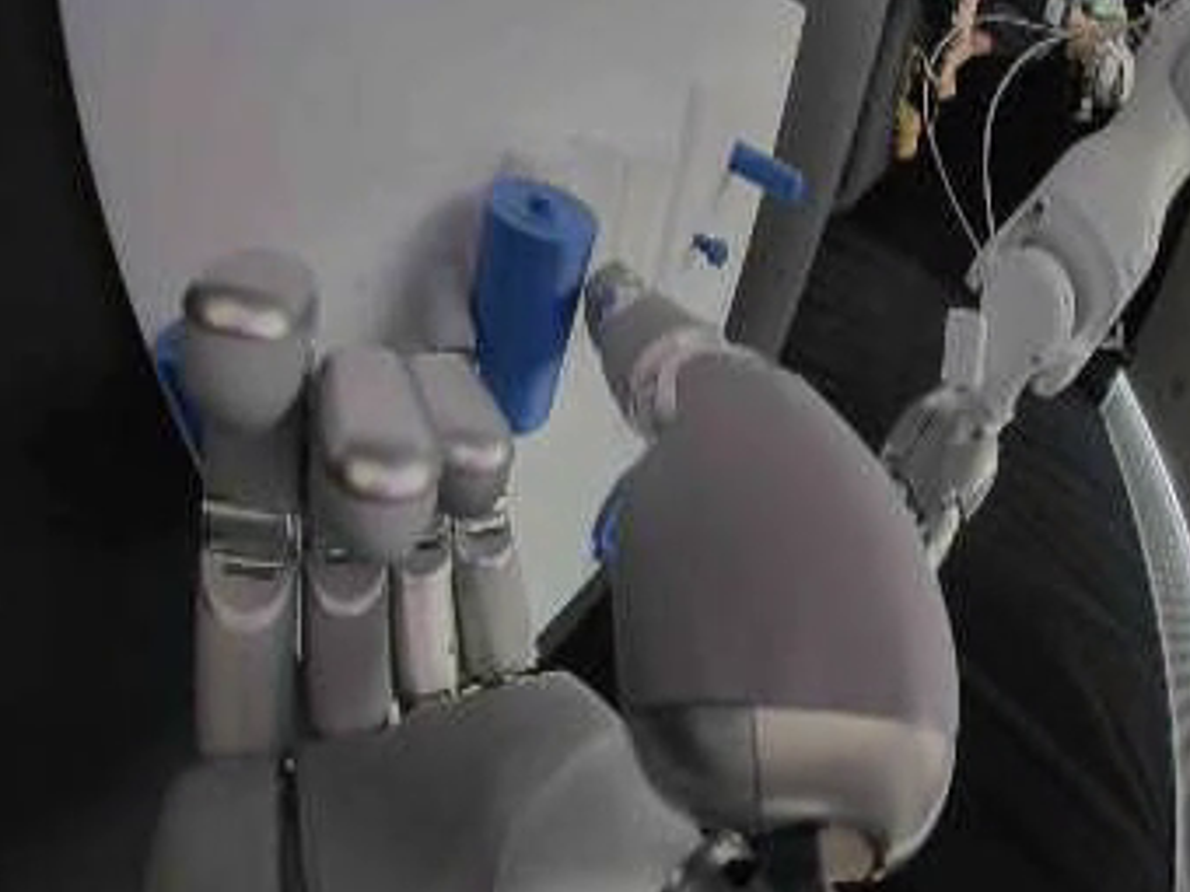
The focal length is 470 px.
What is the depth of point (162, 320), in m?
0.09
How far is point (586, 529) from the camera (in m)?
0.34
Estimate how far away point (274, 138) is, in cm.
8.9
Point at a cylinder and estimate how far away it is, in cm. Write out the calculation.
Location: (530, 281)
Endpoints: (472, 294), (570, 318)
Size in the image = sqrt((570 - 472)^2 + (318 - 294)^2) = 101 px
True size ≈ 2.9 cm
Distance = focal length * true size / size in the image = 470 * 2.9 / 101 = 13.5 cm
